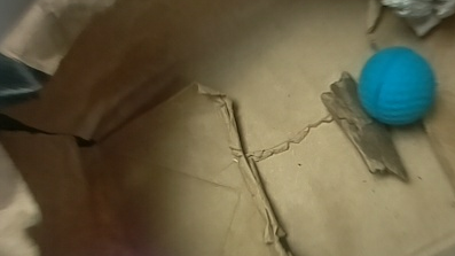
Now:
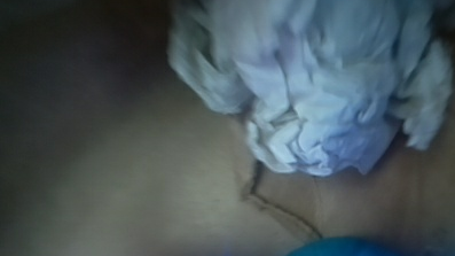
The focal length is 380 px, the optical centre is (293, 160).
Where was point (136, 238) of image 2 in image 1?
[311, 46]
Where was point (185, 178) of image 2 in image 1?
[339, 25]
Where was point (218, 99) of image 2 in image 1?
out of view
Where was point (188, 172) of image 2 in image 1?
[341, 23]
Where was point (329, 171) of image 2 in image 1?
[408, 13]
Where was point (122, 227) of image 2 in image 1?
[305, 40]
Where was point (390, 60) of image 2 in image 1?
out of view
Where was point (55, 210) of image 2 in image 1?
[278, 25]
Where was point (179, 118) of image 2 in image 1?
out of view
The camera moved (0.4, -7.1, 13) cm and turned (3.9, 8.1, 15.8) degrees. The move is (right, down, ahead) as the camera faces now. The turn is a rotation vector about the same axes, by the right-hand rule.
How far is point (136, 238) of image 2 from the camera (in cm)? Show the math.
In image 1: (311, 46)
Lens distortion: small
Without the rotation = (311, 46) rotated by (-3.9, -8.1, -15.8) degrees = (230, 79)
Shift in y = 79 - 238 = -159 px
Pixels from centre = 79 - 160 = -81 px
Depth = (focal length × move down - pixels from centre × move ahead) / shift = (380 × (-7.1) - (-81) × 13) / (-159) = (-2698 - (-1053)) / (-159) = -1645 / (-159) = 10.3 cm
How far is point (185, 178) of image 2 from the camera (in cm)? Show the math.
In image 1: (339, 25)
Lens distortion: small
Without the rotation = (339, 25) rotated by (-3.9, -8.1, -15.8) degrees = (251, 53)
Shift in y = 53 - 178 = -125 px
Pixels from centre = 53 - 160 = -107 px
Depth = (focal length × move down - pixels from centre × move ahead) / shift = (380 × (-7.1) - (-107) × 13) / (-125) = (-2698 - (-1391)) / (-125) = -1307 / (-125) = 10.5 cm
